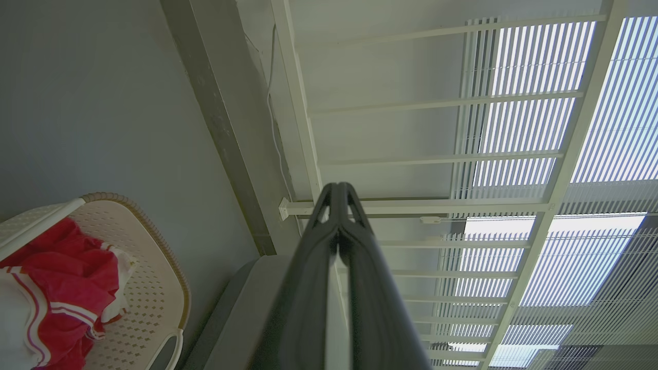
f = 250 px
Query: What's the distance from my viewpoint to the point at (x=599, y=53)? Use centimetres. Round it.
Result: 59
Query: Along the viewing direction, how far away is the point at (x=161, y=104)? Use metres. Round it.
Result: 0.55
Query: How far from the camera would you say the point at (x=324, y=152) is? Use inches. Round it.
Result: 43
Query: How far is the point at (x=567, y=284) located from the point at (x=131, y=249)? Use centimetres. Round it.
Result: 170
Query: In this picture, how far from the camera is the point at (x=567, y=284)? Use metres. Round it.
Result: 1.14
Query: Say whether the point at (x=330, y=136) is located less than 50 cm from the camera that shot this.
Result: no
